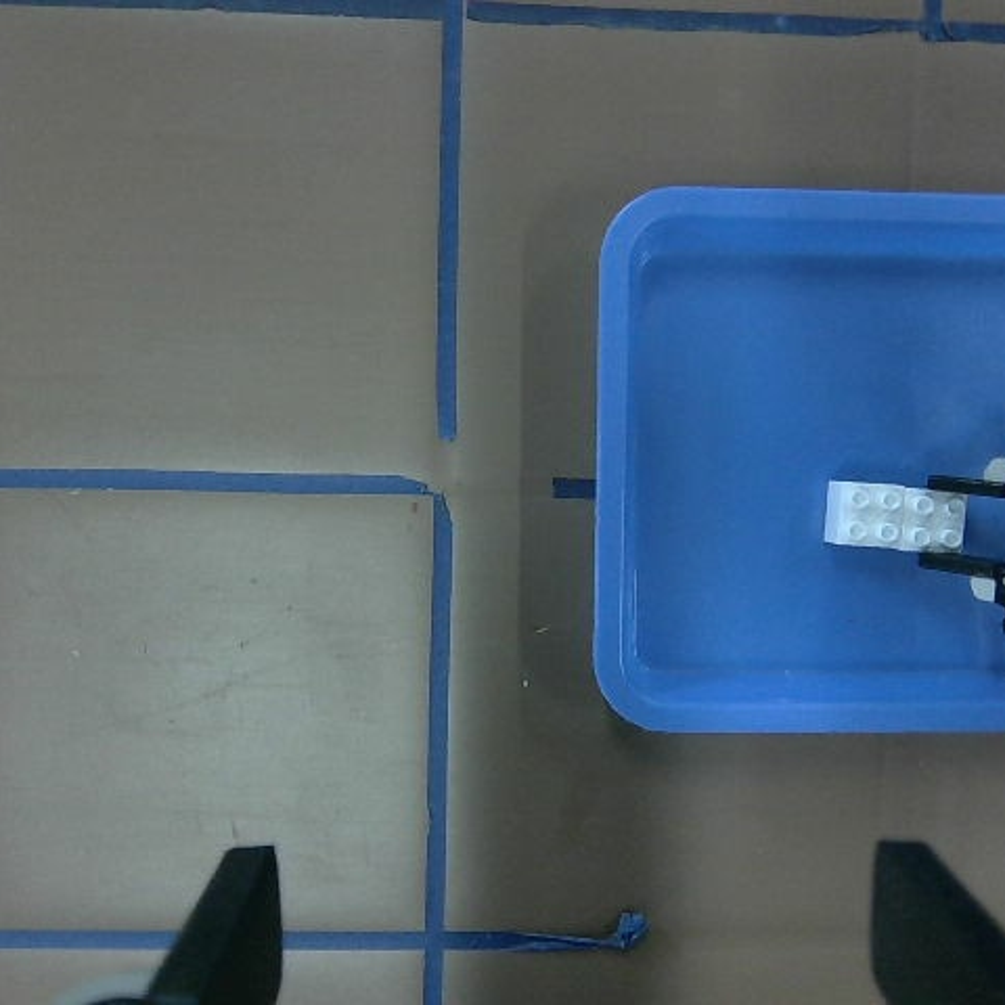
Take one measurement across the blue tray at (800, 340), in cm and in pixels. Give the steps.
Physical size ≈ 25.7 cm
Edge pixels: (882, 193), (882, 729)
Size in the image = 729 - 193 = 536 px
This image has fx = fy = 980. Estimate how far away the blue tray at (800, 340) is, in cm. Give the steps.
Distance = focal length * physical size / size in the image = 980 * 25.7 / 536 = 47.0 cm
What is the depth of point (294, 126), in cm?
47.1
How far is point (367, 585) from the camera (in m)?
0.499
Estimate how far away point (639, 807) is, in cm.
51.4
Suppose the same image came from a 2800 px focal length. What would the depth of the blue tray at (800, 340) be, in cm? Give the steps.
Distance = focal length * physical size / size in the image = 2800 * 25.7 / 536 = 134.3 cm
